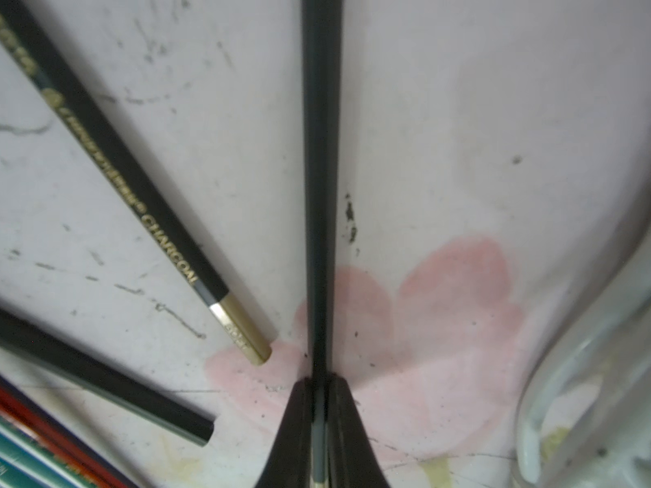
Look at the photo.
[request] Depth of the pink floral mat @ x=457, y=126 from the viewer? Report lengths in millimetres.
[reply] 62 mm
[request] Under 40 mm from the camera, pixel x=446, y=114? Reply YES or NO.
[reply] NO
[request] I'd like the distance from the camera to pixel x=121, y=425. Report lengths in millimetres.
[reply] 104 mm
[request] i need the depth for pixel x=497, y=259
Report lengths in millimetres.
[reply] 78 mm
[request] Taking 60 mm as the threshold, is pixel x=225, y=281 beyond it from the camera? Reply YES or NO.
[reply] YES
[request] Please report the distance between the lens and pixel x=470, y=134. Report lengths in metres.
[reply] 0.063 m
